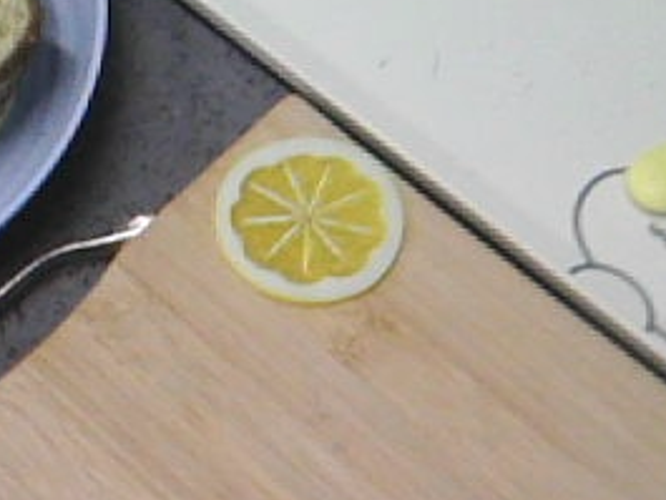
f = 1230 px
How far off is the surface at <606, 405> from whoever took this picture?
Roughly 37.0 centimeters from the viewpoint.
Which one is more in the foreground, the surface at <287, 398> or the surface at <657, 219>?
Pretty sure it's the surface at <287, 398>.
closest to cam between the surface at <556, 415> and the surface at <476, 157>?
The surface at <556, 415>, I think.
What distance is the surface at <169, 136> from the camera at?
41.0 centimeters, roughly.
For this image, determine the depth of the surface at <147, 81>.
Estimated at 41.9 centimeters.
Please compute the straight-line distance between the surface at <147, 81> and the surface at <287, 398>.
~12.9 centimeters
